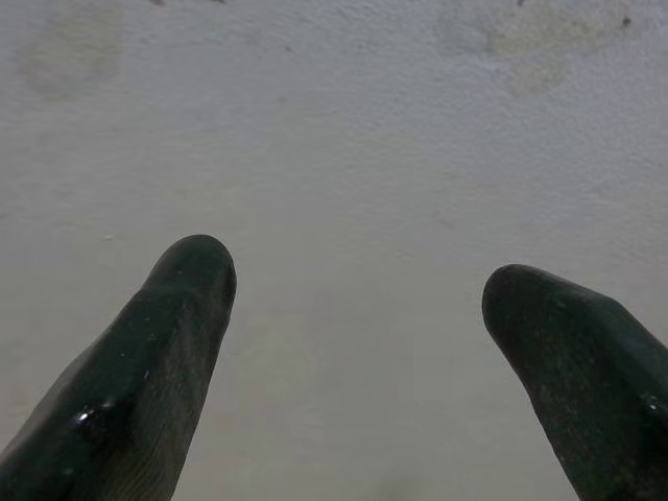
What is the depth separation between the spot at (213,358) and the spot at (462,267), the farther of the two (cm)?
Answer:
by 26 centimetres
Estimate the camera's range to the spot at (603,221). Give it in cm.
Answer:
Around 33 centimetres.
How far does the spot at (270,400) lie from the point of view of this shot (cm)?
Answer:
43 centimetres or so.
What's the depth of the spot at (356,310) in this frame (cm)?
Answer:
It's about 37 centimetres away.
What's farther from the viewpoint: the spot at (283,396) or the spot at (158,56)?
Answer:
The spot at (283,396), it's more distant.
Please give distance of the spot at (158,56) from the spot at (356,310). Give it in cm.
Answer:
Approximately 24 centimetres.
